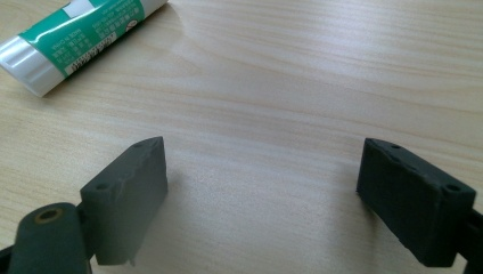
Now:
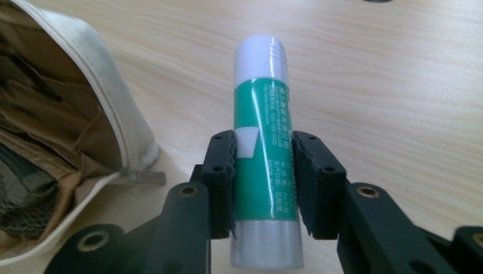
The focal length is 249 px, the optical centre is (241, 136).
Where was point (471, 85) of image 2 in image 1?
out of view
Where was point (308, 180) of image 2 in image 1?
on the gripper
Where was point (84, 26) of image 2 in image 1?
out of view
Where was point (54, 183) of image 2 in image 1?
out of view
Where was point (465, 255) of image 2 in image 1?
on the gripper
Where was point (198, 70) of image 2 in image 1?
out of view
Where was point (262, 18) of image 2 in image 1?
out of view
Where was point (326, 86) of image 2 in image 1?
out of view
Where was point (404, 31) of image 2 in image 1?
out of view
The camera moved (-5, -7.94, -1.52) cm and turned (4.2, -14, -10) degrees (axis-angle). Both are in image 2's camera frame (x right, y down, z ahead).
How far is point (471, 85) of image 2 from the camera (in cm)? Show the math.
In image 1: out of view, so can't triangulate
Depth by eye ~ 20.0 cm
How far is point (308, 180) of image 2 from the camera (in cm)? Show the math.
In image 1: it moves with the camera, so can't triangulate
Depth by eye ~ 8.2 cm
